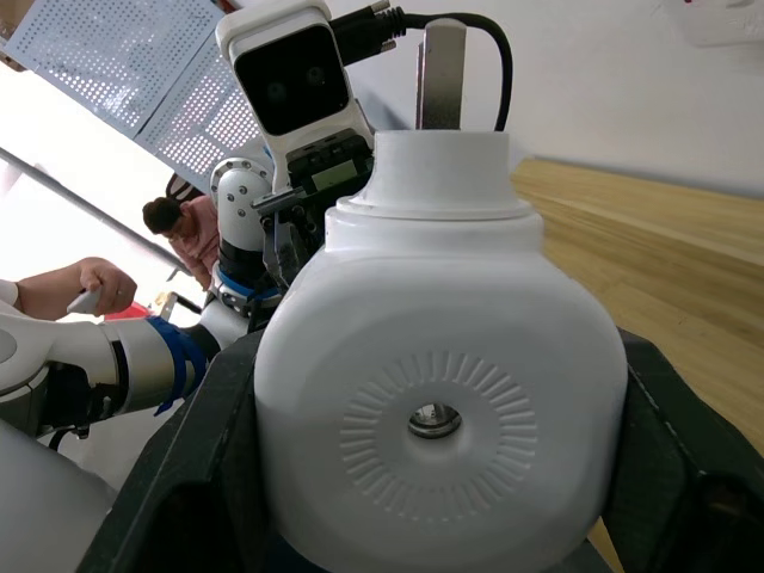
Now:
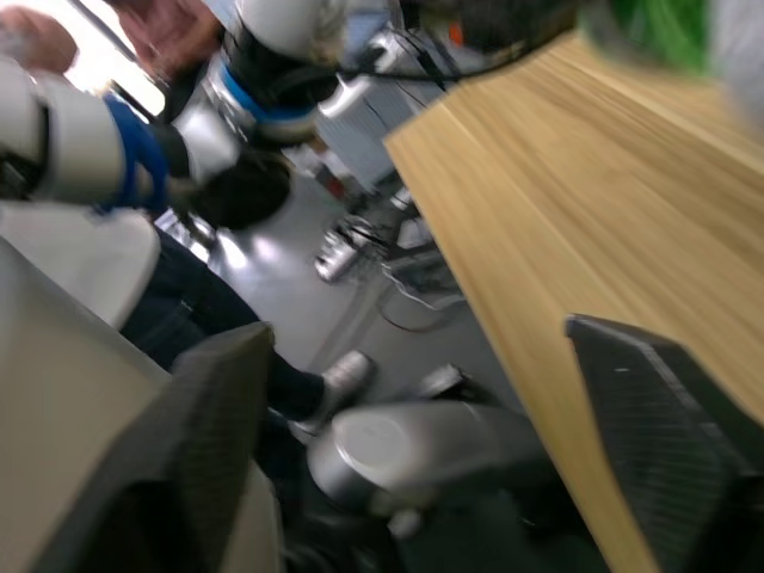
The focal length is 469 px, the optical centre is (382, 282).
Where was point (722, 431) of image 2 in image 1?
on the gripper
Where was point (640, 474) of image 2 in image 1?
on the gripper
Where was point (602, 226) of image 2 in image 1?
hidden
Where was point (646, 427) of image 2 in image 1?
on the gripper
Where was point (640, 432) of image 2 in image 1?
on the gripper
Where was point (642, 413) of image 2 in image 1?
on the gripper
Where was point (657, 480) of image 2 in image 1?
on the gripper
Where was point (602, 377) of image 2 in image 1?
on the gripper
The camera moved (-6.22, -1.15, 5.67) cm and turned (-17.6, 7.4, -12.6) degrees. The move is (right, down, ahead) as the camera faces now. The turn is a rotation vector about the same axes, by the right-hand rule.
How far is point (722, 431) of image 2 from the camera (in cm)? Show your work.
Match in image 1: it moves with the camera, so can't triangulate
Estimated depth ≈ 6.1 cm
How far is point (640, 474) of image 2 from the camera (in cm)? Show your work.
Match in image 1: it moves with the camera, so can't triangulate
Estimated depth ≈ 7.5 cm
